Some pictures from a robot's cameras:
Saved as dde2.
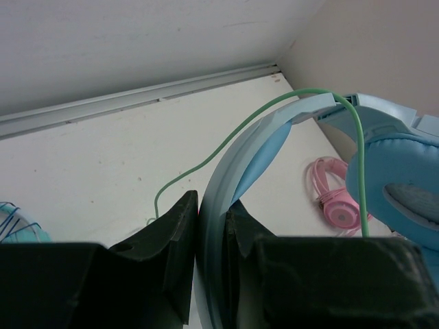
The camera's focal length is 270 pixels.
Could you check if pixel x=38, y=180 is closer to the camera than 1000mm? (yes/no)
Yes.

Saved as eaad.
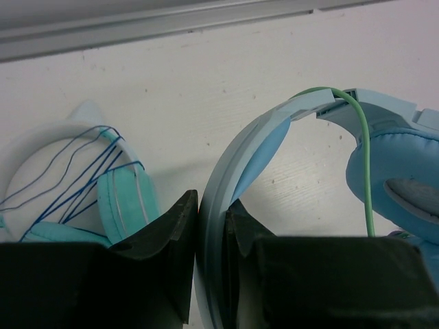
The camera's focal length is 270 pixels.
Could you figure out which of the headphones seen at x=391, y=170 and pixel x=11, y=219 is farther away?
Pixel x=11, y=219.

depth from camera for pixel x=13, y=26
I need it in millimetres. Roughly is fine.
353mm.

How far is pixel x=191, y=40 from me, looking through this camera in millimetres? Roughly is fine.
380mm.

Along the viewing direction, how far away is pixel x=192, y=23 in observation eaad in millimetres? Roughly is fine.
393mm.

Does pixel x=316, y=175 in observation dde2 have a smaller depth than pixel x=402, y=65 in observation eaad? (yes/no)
No.

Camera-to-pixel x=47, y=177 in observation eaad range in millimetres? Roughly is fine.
309mm.

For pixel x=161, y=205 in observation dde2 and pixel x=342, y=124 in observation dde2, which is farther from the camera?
Pixel x=161, y=205 in observation dde2.

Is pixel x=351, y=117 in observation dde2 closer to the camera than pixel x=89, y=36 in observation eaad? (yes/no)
Yes.

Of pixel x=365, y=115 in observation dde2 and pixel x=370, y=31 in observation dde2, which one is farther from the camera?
Pixel x=370, y=31 in observation dde2.

